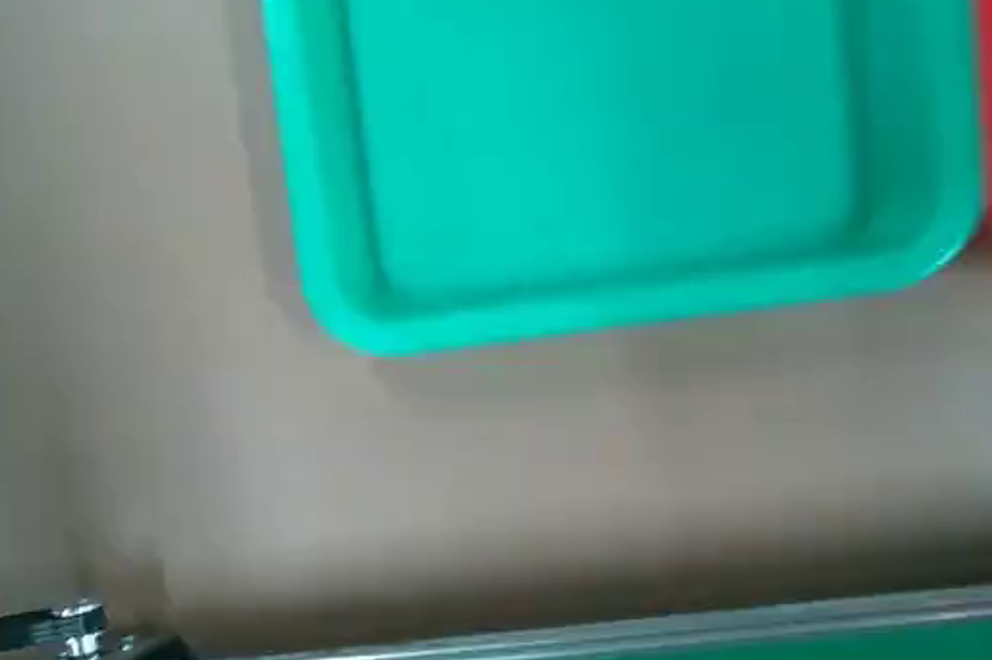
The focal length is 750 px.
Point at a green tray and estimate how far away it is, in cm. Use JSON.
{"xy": [618, 137], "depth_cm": 31.6}
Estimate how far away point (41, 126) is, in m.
0.347
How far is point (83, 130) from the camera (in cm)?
34.5
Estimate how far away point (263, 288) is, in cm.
34.2
